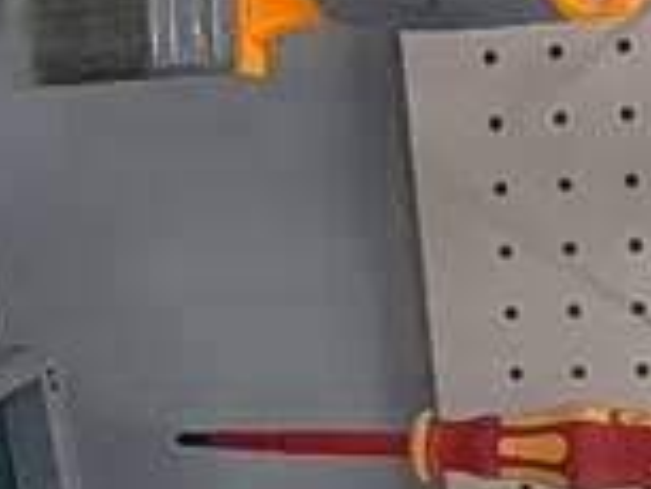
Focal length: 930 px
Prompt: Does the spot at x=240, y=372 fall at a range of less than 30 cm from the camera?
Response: no

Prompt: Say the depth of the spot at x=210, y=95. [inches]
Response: Approximately 18.8 in.

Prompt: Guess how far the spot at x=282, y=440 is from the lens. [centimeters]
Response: Looks like 37.7 cm.

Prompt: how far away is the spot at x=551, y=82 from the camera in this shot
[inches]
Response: That's 15.3 in.

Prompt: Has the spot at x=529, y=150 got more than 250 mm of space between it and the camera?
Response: yes

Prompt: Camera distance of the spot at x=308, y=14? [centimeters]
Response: Looks like 33.3 cm.

